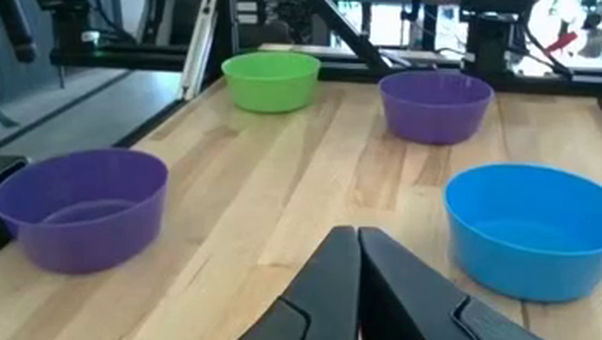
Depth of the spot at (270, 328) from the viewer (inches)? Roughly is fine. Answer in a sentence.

The spot at (270, 328) sits 3 inches from the camera.

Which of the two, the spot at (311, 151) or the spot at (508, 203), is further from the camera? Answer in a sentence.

Between the spot at (508, 203) and the spot at (311, 151), the one that lies farther from the camera is the spot at (311, 151).

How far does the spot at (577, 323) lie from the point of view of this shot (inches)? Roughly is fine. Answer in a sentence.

From where the picture was taken, the spot at (577, 323) is about 13 inches away.

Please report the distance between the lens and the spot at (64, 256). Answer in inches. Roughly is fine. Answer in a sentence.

The camera is separated from the spot at (64, 256) by 15 inches.

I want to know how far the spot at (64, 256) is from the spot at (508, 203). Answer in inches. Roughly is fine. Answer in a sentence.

As the crow flies, the spot at (64, 256) to the spot at (508, 203) is 13 inches.

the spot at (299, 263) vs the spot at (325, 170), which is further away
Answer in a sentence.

Of the spot at (299, 263) and the spot at (325, 170), the one farther from the camera is the spot at (325, 170).

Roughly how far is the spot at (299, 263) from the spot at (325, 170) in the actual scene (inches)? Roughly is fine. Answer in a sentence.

The actual distance between the spot at (299, 263) and the spot at (325, 170) is close to 6 inches.

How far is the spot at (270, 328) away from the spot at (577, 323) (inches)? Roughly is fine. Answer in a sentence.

The segment joining the spot at (270, 328) and the spot at (577, 323) has a length of 12 inches.

